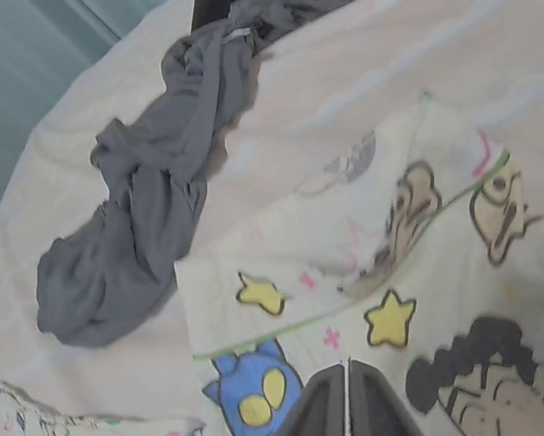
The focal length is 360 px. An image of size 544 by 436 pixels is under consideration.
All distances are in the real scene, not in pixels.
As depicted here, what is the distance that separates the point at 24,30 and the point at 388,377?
1.415 m

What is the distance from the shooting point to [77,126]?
596mm

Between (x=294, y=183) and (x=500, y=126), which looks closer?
(x=500, y=126)

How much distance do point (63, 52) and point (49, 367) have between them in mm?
1195

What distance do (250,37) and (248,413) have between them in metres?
0.267

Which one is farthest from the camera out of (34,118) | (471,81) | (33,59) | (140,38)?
(34,118)

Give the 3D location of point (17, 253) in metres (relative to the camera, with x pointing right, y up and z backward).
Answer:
(-0.359, -0.055, -0.473)

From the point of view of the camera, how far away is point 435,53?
7.12 inches

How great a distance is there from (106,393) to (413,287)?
7.53 inches

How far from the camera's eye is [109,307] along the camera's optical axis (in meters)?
0.205

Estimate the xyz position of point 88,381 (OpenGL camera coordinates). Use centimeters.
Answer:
(-12.3, -10.7, -22.5)

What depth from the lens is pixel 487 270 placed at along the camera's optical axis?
4.17 inches

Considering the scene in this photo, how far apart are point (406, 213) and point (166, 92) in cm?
21.9

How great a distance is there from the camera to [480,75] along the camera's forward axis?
6.07 inches

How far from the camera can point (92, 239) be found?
0.754 ft

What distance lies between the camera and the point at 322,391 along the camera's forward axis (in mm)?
83

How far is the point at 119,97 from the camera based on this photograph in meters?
0.513

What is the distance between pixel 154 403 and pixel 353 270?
12.9 cm

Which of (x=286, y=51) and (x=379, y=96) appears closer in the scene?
(x=379, y=96)

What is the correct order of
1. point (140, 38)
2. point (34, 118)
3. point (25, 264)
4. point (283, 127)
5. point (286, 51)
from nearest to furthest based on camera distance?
point (283, 127)
point (286, 51)
point (25, 264)
point (140, 38)
point (34, 118)

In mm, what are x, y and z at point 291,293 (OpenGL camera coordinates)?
(7, -30, -143)

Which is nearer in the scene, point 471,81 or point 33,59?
point 471,81

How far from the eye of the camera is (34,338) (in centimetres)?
30.7
